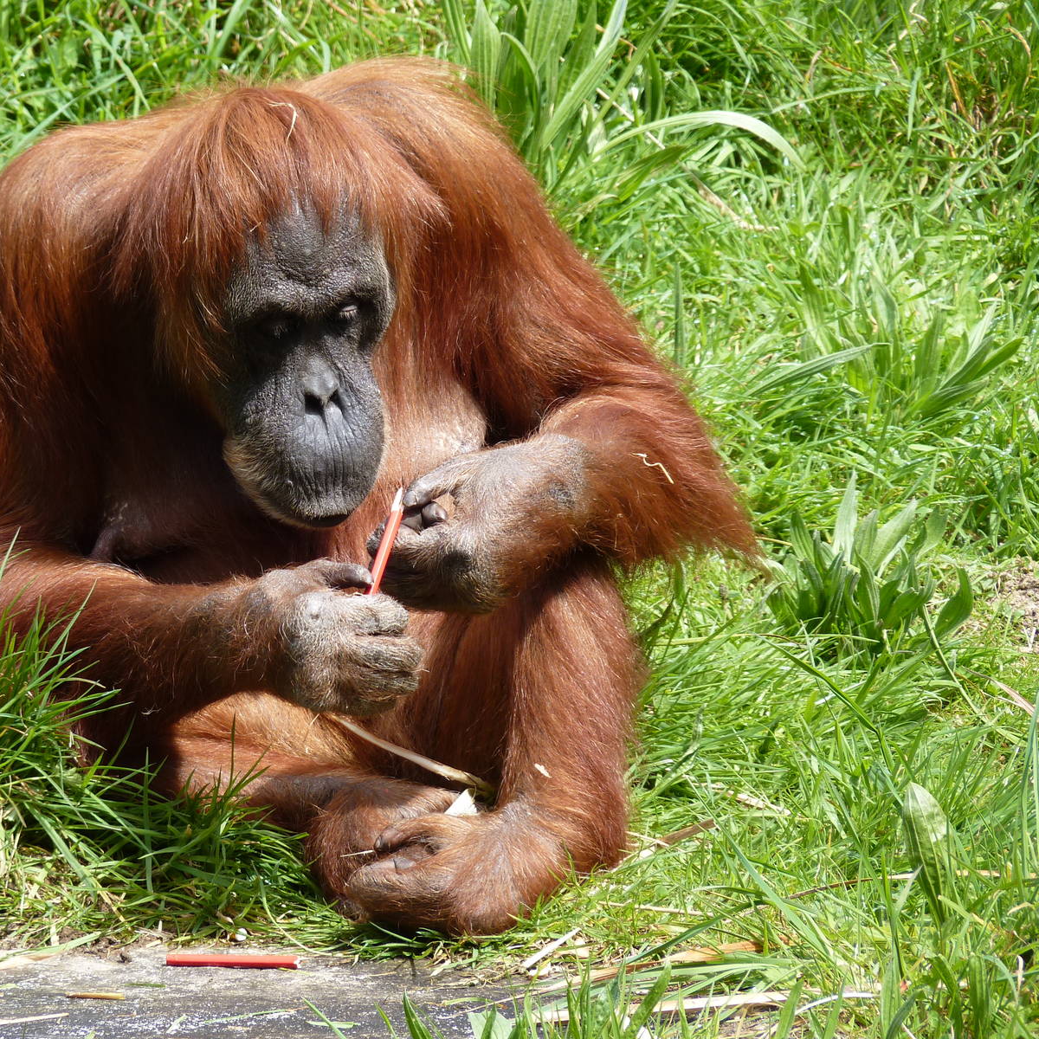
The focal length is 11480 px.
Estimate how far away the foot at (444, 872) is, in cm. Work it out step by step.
Opposite edges: (346, 882), (570, 866)
Actual size ≈ 15.6 cm
Size in pixels = sqrt((570 - 346)^2 + (882 - 866)^2) = 225 px
Distance = focal length * actual size / size in pixels = 11480 * 15.6 / 225 = 795.9 cm
